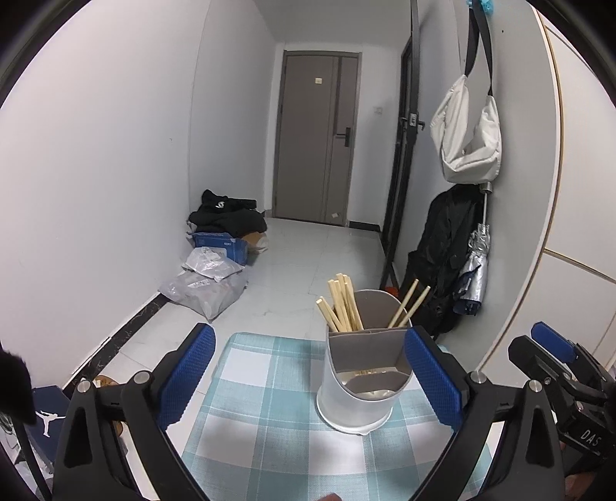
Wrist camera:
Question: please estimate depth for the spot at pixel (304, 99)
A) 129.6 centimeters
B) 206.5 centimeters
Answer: B

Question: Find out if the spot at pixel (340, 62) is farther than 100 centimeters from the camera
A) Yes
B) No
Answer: A

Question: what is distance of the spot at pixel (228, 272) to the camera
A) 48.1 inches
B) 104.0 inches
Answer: A

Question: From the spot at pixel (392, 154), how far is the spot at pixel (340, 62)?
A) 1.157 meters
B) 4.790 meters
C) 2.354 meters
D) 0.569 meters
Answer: A

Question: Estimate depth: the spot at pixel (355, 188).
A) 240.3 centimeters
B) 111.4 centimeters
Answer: A

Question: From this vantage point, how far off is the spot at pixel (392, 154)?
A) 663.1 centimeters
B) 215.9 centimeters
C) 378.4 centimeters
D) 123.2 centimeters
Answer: B

